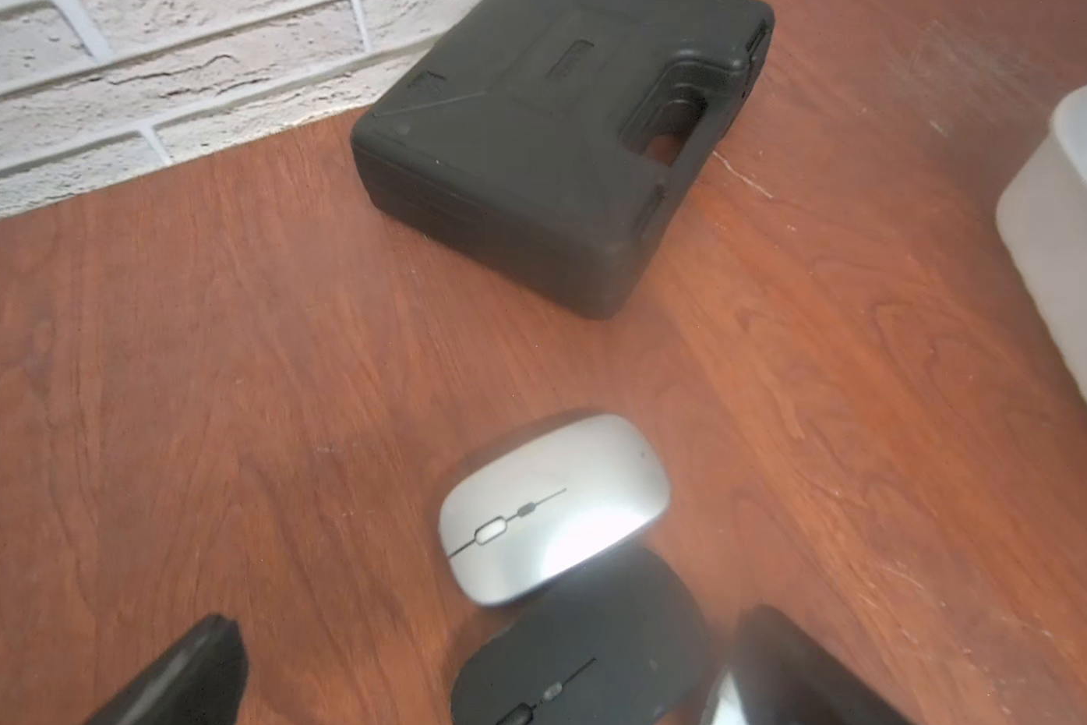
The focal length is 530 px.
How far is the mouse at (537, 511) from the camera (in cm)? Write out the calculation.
Real size: about 10.8 cm
Endpoints: (449, 560), (652, 449)
Apparent size = sqrt((652 - 449)^2 + (560 - 449)^2) = 231 px
Depth = focal length * real size / apparent size = 530 * 10.8 / 231 = 24.8 cm
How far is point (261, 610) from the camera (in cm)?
25.1
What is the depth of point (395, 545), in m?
0.260
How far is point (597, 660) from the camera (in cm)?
20.7
